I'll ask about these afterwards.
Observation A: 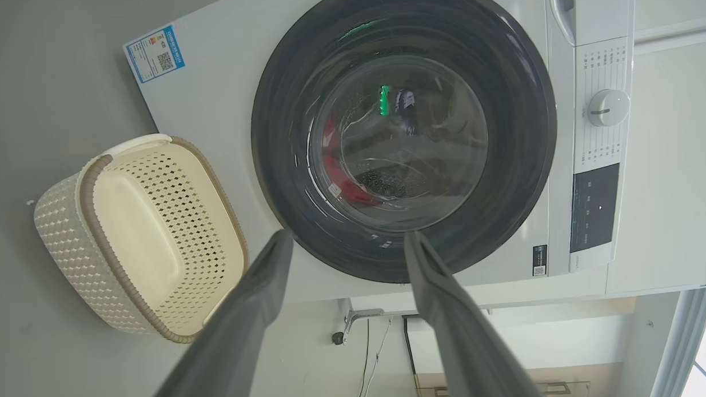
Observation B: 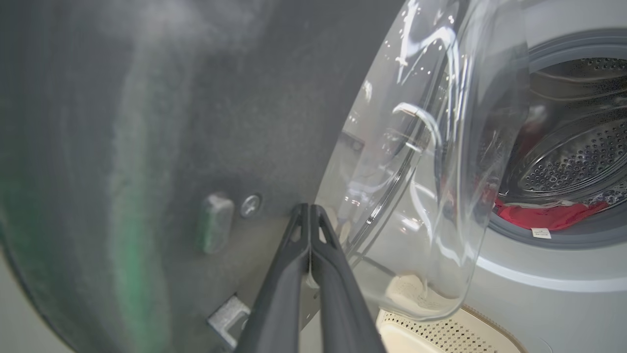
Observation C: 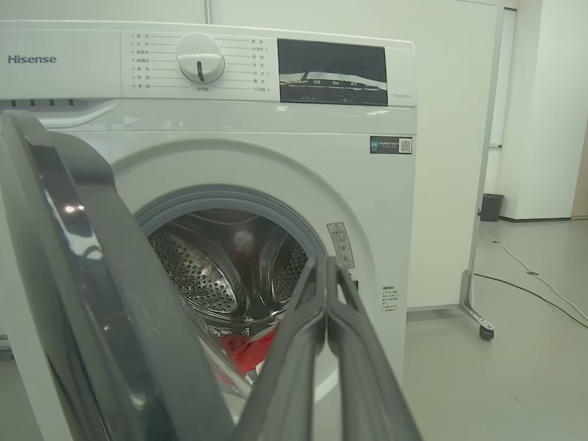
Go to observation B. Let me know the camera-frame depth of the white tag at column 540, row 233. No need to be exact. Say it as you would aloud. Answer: forty-one centimetres
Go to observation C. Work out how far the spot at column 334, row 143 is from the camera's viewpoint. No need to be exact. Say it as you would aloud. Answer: forty-two centimetres
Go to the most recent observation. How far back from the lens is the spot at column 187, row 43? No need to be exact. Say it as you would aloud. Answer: thirty-nine centimetres
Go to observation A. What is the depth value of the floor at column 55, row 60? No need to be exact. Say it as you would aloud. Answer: forty-four centimetres
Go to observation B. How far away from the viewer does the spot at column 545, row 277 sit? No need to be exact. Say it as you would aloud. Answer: forty-two centimetres
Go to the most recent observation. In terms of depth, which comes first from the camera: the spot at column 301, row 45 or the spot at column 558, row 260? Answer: the spot at column 301, row 45
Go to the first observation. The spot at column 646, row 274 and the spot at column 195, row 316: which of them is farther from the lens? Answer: the spot at column 646, row 274
